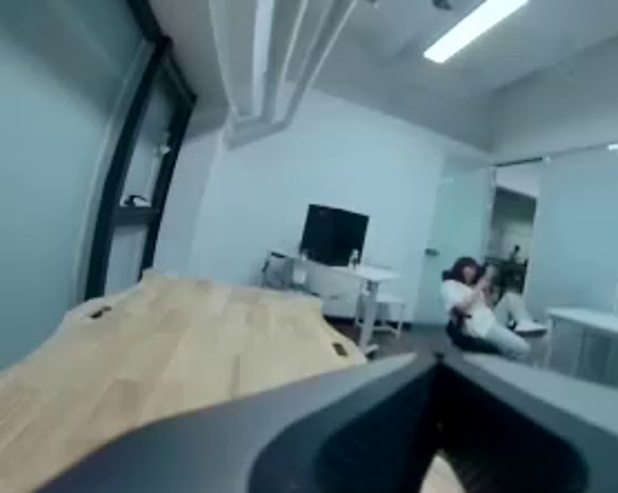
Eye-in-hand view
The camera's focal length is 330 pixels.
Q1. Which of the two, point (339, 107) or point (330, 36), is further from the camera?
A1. Point (339, 107).

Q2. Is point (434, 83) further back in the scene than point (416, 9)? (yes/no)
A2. Yes.

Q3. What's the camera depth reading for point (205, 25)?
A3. 1.32 m.

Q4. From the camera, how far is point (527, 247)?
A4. 3.43 m.

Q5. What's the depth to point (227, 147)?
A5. 3.41 m.

